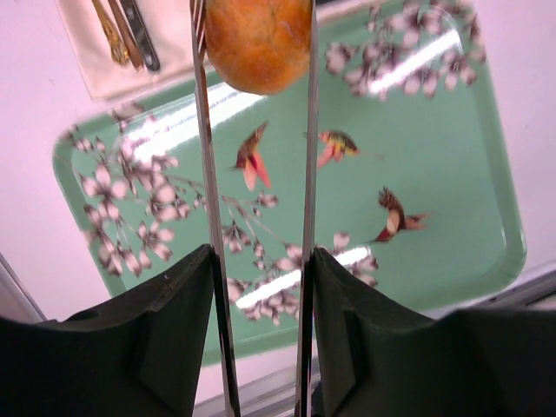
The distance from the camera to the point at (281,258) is 37.8 cm.
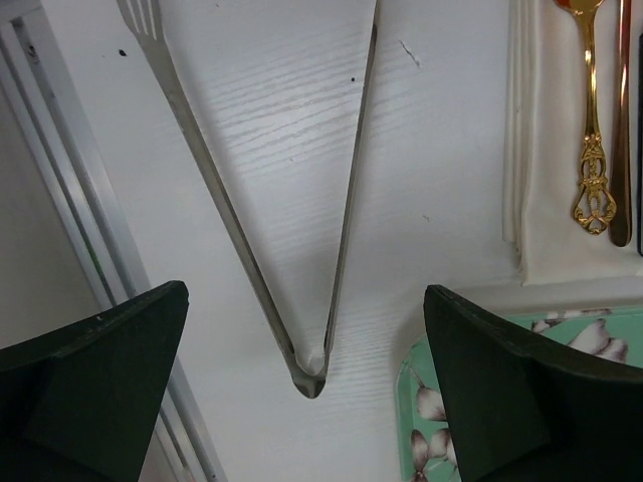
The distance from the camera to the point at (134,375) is 11.0 cm.
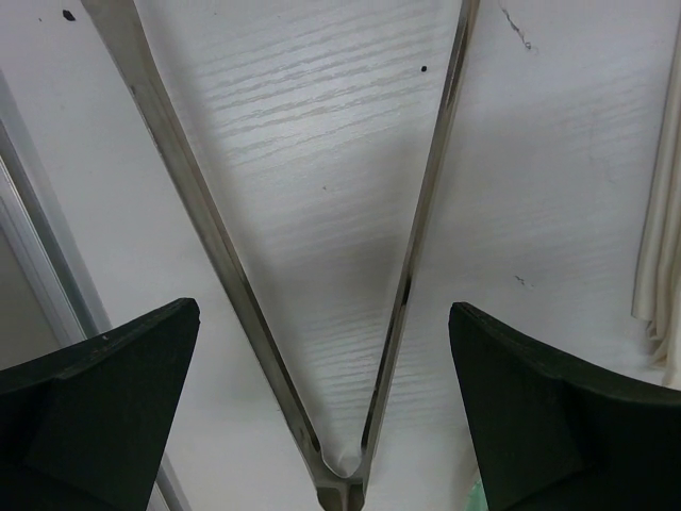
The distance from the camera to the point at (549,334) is 16.9 cm.
